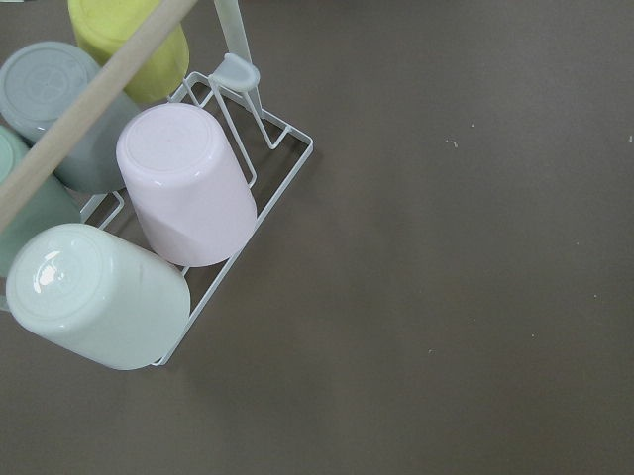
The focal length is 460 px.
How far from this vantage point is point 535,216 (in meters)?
0.399

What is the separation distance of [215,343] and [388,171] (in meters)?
0.207

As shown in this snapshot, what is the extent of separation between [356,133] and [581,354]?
0.263 m

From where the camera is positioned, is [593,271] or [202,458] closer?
[202,458]

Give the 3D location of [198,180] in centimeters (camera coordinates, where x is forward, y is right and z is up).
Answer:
(23.6, -6.1, 3.1)

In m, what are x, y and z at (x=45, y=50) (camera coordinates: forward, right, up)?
(0.248, -0.148, 0.103)

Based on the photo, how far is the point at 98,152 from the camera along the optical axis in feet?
0.902

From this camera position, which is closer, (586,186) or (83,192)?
(83,192)

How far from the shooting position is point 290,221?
0.393 meters

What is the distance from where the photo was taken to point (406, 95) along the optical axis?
0.426m

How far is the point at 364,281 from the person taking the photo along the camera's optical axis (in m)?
0.381

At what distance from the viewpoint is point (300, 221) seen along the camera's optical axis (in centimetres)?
39.3

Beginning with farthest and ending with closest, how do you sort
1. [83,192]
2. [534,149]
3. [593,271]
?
1. [534,149]
2. [593,271]
3. [83,192]

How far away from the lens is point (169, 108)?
0.244m

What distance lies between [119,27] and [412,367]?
1.011ft

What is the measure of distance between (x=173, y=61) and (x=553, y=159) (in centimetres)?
32.8

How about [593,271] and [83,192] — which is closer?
[83,192]

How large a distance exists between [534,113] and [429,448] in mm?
308

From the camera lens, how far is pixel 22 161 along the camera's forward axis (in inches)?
8.64

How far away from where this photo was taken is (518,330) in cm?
37.3

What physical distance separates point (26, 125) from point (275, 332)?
221 millimetres

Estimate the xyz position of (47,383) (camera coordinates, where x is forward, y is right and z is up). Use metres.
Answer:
(0.355, -0.209, -0.111)

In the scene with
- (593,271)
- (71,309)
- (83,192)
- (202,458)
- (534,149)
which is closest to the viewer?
(71,309)
